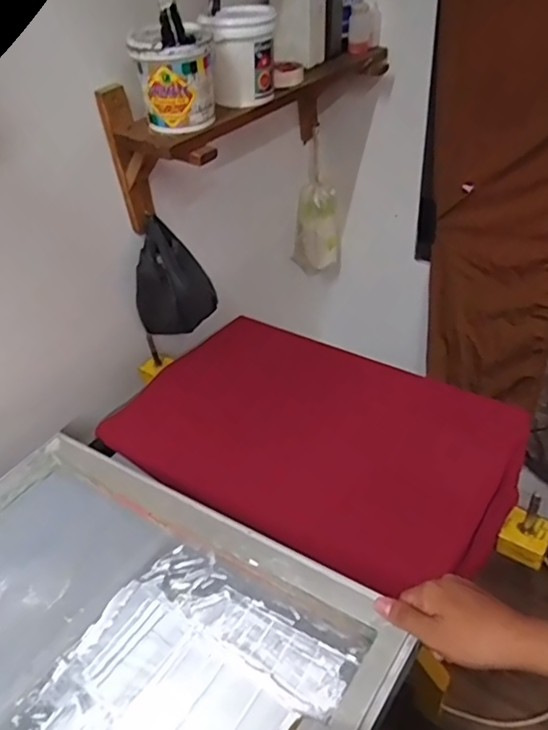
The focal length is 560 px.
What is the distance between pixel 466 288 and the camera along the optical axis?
1.32m

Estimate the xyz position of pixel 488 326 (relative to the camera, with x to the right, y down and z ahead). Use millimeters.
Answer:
(520, -94, 1351)

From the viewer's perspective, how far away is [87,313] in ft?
3.80

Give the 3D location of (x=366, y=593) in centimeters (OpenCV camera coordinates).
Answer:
(9.8, 24.1, 58.7)

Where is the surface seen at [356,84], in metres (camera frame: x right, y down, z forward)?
(0.176, -0.597, 1.185)

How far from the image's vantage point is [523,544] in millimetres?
752

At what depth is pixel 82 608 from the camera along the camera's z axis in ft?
2.24

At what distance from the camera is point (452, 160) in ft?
3.87

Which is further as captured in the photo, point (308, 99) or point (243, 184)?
point (243, 184)

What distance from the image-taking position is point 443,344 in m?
1.47

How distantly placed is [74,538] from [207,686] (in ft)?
1.01

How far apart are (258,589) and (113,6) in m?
0.87

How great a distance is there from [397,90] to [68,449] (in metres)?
0.95

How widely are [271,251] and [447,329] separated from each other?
51.5 centimetres

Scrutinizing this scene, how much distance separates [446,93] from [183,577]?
1053 mm

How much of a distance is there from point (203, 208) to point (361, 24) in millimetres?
591

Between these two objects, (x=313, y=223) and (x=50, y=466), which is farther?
(x=313, y=223)

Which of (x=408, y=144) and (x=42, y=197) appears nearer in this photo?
(x=42, y=197)

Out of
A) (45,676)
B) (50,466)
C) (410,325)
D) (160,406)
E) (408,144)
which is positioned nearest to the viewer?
(45,676)

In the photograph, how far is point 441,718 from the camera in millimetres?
1334

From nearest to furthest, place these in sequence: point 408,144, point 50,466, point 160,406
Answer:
point 50,466
point 160,406
point 408,144

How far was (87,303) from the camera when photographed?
1154mm

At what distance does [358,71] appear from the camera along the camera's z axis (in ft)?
3.77
